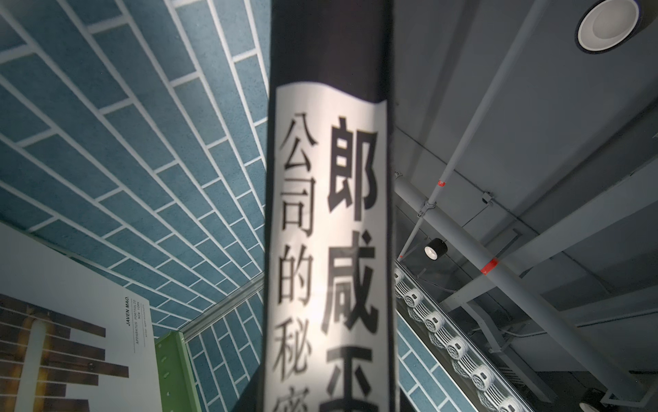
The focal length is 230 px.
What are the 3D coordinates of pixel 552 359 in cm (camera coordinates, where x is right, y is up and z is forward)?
(227.3, -121.5, 224.1)

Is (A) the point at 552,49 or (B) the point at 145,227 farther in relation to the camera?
(A) the point at 552,49

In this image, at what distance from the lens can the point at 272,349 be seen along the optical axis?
2.37 inches

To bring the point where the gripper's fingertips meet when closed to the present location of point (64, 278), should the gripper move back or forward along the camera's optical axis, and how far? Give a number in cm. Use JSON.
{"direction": "forward", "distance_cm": 15.2}

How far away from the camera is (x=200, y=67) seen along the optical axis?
0.29 meters

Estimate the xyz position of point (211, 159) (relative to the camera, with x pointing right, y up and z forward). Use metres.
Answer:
(-0.181, 0.103, 0.384)

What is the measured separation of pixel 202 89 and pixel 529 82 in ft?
8.20

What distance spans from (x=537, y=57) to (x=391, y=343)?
2570 mm

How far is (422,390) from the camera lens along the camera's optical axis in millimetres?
600

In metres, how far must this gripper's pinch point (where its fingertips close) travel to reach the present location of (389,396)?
0.04

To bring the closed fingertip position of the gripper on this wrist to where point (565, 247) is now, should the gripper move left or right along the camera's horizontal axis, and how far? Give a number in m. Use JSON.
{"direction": "right", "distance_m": 1.748}

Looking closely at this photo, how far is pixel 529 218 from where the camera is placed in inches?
91.72

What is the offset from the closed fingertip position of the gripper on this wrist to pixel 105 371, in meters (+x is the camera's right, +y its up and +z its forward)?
(-0.219, -0.088, 0.141)

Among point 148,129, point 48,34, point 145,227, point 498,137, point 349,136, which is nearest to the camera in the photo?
point 349,136

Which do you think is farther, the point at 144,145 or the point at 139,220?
the point at 139,220

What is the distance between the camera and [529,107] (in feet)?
6.18

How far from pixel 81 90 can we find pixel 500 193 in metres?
3.08

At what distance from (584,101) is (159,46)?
2.55 metres

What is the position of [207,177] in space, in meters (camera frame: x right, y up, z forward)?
(-0.197, 0.078, 0.402)

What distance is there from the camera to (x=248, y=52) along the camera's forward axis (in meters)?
0.31

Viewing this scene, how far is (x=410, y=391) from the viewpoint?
0.60 metres

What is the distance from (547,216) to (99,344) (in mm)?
3095

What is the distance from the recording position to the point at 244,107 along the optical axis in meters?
0.36

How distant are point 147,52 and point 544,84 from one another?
2.55 meters

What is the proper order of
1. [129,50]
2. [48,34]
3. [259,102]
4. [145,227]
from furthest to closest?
[145,227] → [259,102] → [129,50] → [48,34]

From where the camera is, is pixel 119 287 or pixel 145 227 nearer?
pixel 119 287

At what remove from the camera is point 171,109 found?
0.30 meters
